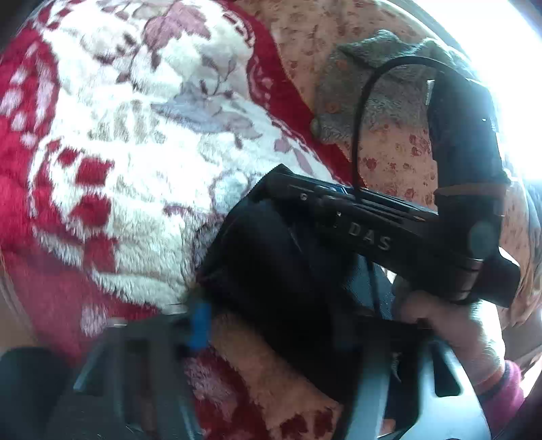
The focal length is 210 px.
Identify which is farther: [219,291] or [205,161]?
[205,161]

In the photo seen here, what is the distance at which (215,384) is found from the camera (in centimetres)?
8.0

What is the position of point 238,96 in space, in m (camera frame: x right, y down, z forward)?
(-0.047, -0.199, 0.288)

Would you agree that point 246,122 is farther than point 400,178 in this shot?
No

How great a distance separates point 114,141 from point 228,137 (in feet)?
0.354

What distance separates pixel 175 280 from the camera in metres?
0.102

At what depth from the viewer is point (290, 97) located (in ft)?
1.197

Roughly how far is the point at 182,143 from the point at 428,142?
0.514m

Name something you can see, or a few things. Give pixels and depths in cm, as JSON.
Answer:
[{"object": "pants", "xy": [271, 271], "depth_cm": 10.1}]

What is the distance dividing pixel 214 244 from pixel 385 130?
17.22 inches

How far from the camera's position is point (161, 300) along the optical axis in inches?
3.62

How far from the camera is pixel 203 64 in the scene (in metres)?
0.216

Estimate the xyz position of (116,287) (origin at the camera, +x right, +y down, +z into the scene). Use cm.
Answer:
(-7.7, 3.3, 8.0)

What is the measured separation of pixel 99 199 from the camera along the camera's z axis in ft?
0.302

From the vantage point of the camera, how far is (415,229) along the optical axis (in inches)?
2.50

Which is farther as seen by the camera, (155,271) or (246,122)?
(246,122)

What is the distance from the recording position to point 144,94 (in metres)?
0.165
